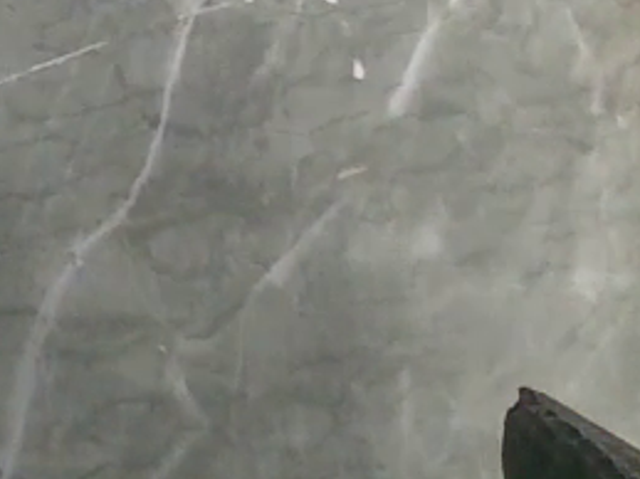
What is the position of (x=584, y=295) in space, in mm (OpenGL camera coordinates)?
(53, -12, -221)

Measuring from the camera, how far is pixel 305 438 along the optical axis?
190mm

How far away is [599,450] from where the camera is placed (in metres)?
0.12

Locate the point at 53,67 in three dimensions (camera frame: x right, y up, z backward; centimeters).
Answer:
(-4.7, 3.0, -18.7)

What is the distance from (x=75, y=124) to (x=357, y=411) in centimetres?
7.2

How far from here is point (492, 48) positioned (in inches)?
8.87

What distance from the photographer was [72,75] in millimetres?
189

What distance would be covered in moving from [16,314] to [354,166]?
0.231ft

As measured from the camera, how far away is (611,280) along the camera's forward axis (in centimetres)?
22.4

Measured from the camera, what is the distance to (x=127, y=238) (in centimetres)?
18.6

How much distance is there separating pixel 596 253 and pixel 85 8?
0.11 metres

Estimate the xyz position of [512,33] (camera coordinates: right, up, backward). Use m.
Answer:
(0.040, 0.043, -0.228)

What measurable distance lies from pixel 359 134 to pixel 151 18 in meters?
0.04

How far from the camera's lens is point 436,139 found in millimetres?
215

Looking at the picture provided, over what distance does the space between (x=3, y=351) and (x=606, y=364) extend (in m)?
0.12

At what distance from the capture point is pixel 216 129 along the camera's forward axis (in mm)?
197

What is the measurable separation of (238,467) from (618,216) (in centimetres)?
9.9

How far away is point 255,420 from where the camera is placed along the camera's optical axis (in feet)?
0.62
